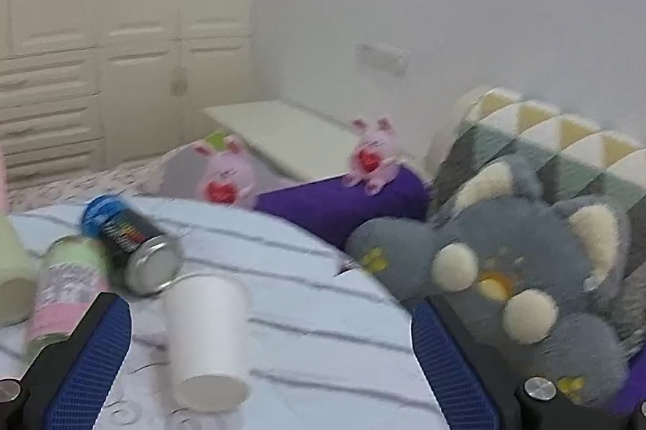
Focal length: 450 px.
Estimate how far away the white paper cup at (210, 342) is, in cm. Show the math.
Real span ≈ 5.7 cm
Edge pixels: (168, 343), (248, 342)
Apparent span = √((248 - 168)² + (343 - 342)²) = 80 px
Depth = focal length · real span / apparent span = 450 · 5.7 / 80 = 32.1 cm
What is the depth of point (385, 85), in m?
1.47
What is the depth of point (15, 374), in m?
0.30
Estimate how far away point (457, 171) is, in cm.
95.8
